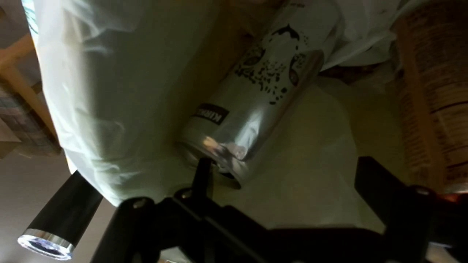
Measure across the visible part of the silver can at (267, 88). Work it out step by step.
Actual size ≈ 4.5 cm
Edges: (234, 66), (291, 103)
Size in pixels = √((291 - 234)² + (103 - 66)²) = 68 px
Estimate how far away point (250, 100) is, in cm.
16.6
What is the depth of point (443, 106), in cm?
16.5
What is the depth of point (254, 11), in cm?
24.7
